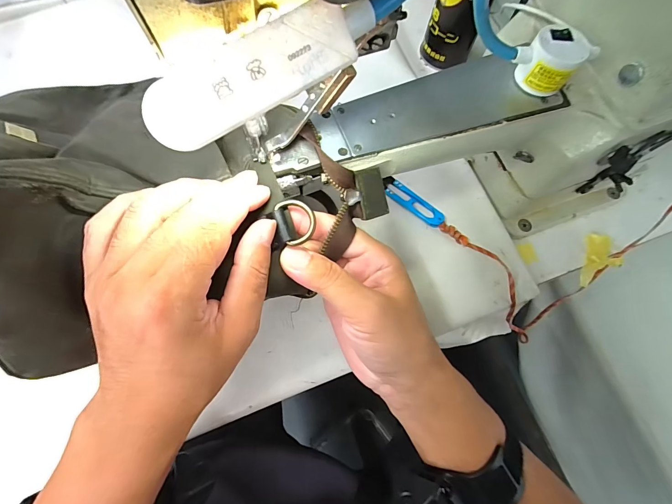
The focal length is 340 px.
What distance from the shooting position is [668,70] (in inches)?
8.31

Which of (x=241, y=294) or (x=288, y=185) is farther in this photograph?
(x=288, y=185)

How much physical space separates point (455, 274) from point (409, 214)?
78 mm

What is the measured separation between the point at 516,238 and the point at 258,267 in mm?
313

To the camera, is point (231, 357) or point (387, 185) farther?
point (387, 185)

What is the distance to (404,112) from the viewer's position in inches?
9.43

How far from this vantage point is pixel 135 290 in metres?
0.154

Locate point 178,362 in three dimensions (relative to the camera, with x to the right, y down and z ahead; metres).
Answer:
(-0.076, 0.053, 0.163)

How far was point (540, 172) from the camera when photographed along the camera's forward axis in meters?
0.302

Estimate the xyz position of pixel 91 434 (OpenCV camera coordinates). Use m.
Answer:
(-0.130, 0.097, 0.181)

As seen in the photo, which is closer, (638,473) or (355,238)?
(355,238)

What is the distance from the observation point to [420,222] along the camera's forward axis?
0.358 metres

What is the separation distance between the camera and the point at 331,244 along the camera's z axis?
222mm

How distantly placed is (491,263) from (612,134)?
0.473 ft

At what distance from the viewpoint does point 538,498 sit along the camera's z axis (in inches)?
9.80

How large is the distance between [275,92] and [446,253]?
27.3 cm

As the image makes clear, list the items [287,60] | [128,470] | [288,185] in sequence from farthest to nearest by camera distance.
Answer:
[288,185]
[128,470]
[287,60]

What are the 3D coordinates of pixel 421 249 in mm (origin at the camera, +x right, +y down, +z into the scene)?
(89, -3, 350)

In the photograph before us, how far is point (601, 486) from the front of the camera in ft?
2.070

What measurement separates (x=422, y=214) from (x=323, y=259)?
0.604 feet

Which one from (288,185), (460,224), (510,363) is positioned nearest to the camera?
(288,185)

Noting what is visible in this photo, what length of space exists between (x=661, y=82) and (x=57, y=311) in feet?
1.287

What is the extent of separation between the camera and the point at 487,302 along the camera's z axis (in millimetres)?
334
